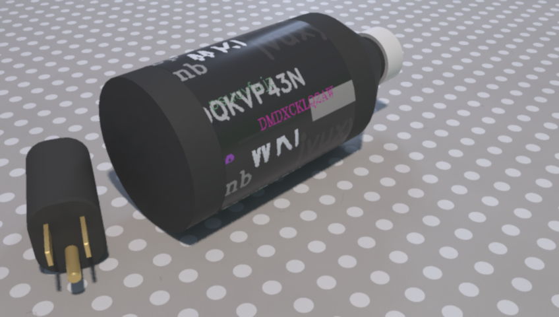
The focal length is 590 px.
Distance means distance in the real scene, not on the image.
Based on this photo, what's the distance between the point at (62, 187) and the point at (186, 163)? 1.9 inches
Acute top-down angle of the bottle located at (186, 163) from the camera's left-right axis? 44 deg
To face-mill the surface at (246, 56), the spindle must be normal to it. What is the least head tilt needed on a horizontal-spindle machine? 74 deg
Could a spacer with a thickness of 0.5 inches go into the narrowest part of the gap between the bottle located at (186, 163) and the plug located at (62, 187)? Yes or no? No
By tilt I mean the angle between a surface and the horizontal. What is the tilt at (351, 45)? 40 deg
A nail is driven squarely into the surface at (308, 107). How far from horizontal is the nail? 21 deg
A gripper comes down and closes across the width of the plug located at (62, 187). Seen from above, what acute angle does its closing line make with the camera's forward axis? 70 deg
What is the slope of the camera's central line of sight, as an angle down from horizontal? 32 deg
